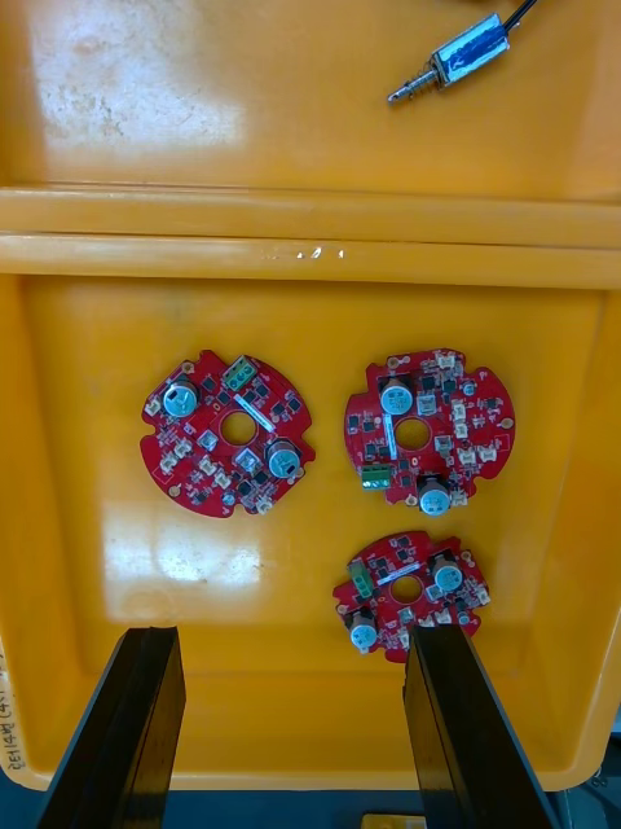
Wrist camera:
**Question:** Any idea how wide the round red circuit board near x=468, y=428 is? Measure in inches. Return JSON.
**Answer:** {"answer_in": 3.4}

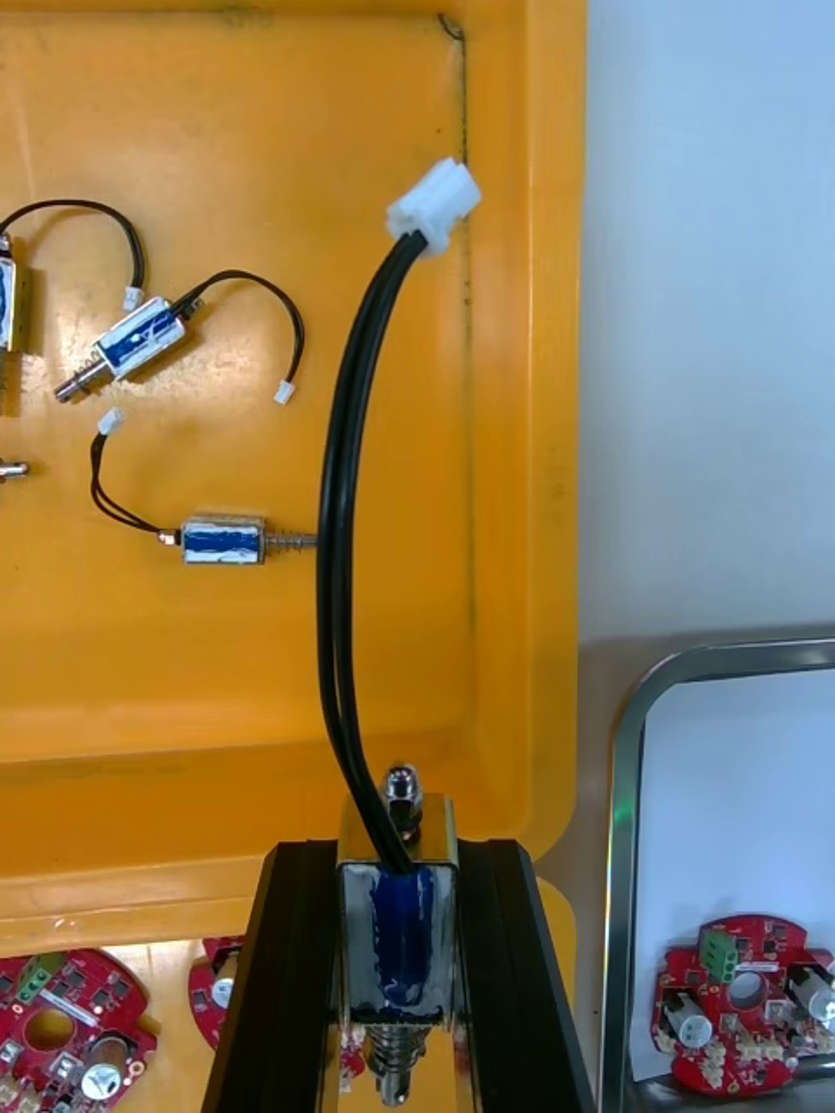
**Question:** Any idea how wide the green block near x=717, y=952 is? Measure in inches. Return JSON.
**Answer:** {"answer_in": 0.6}

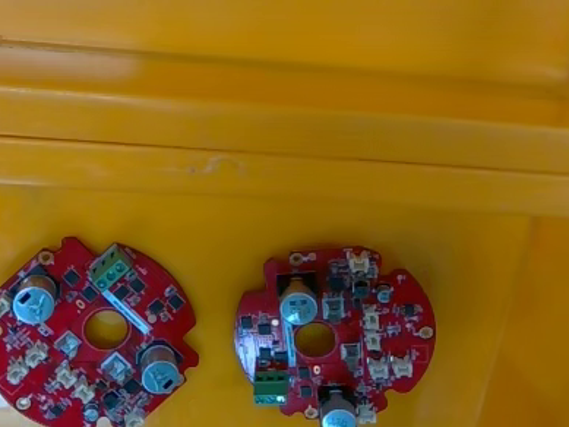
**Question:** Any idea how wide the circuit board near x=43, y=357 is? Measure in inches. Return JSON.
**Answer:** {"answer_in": 3.6}

